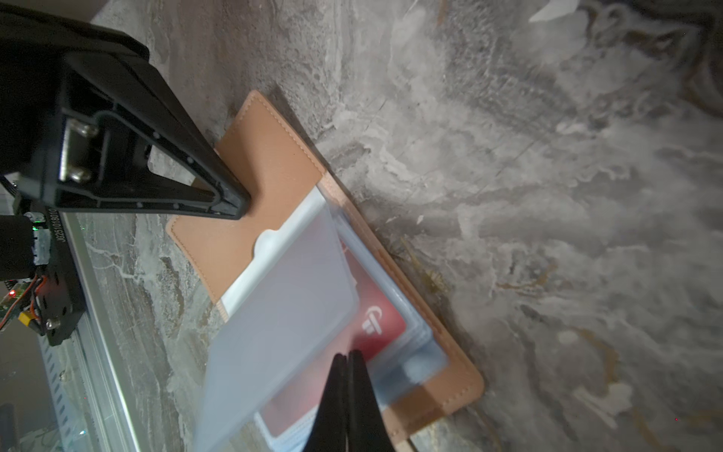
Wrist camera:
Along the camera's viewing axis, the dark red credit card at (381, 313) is 9.3 cm out.
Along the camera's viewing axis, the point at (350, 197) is 11.7 cm out.
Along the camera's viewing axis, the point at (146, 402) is 19.1 cm out.
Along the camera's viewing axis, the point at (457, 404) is 9.1 cm out.
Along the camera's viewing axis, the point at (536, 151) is 8.6 cm out.
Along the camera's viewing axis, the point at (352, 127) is 11.7 cm out.
